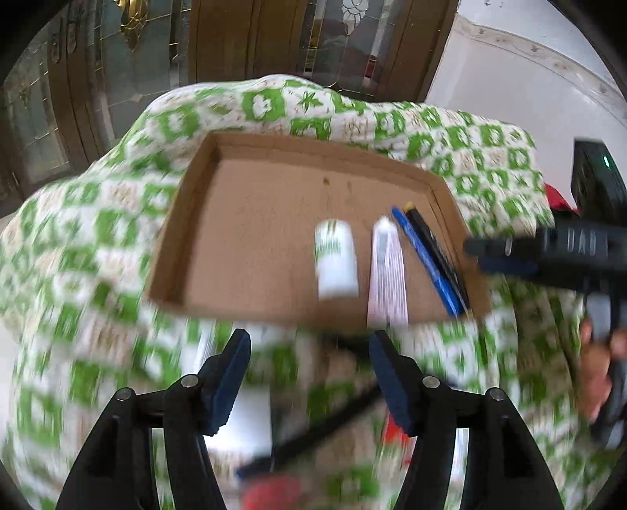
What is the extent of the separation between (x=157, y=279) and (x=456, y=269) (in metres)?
0.30

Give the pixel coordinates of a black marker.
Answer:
[437,251]

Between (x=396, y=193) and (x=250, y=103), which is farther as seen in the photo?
(x=396, y=193)

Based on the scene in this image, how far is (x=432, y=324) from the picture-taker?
0.21 meters

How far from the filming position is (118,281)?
15.9 centimetres

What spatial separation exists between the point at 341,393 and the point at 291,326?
67mm

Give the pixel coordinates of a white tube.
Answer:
(387, 271)

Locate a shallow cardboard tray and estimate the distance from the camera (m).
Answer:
(251, 220), 0.218 m

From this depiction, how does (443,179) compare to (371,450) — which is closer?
(371,450)

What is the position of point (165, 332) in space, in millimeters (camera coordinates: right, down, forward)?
(-118, 51, 166)

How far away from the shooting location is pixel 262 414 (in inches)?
5.37

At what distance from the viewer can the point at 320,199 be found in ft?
0.82

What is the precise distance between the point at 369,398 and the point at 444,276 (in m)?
0.15

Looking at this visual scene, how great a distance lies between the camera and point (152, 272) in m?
0.13

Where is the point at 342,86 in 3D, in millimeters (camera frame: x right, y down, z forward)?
(133, -757, 773)

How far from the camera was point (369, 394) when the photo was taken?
0.17m

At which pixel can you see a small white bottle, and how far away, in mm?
[337, 259], 178 mm

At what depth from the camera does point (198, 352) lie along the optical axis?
6.56 inches

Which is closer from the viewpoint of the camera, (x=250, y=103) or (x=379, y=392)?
(x=379, y=392)

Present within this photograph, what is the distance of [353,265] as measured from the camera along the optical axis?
0.19 metres

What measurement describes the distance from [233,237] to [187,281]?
0.188ft
